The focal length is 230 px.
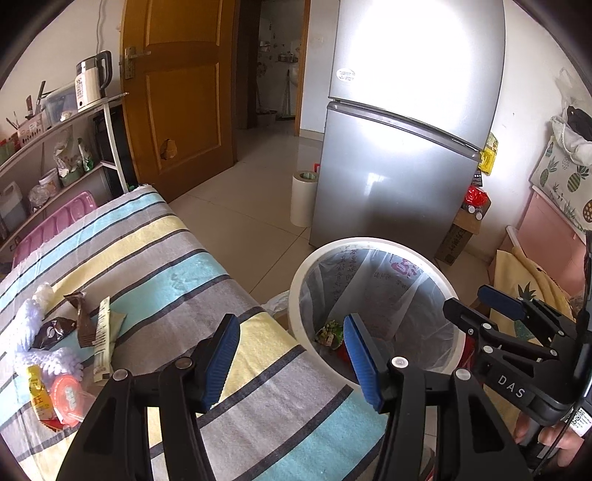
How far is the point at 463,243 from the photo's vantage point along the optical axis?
88.6 cm

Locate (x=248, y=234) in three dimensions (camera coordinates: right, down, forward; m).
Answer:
(-0.212, -0.113, 1.056)

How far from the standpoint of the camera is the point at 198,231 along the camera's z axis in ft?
3.46

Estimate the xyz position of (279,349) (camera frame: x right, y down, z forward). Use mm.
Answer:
(-11, 72, 171)

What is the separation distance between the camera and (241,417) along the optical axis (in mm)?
130

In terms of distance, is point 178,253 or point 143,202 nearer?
point 178,253

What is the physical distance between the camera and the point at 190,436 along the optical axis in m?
0.04

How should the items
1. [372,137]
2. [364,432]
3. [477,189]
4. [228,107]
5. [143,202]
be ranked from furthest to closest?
[228,107]
[477,189]
[372,137]
[143,202]
[364,432]

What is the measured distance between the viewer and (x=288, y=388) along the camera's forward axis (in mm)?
149

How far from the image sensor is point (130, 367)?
140mm

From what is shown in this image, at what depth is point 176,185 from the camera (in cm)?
121.3

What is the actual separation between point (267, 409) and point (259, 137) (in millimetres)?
2587

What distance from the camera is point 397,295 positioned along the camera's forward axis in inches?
14.37

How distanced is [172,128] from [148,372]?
1316mm

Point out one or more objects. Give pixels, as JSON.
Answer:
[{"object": "long cream sachet", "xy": [103, 337]}, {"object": "small orange-lidded cup", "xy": [69, 396]}, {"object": "yellow packet", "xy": [39, 396]}, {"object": "shelf rack", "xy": [56, 148]}]

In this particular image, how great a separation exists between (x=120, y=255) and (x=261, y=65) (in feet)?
10.97

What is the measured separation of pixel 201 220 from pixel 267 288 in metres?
0.56
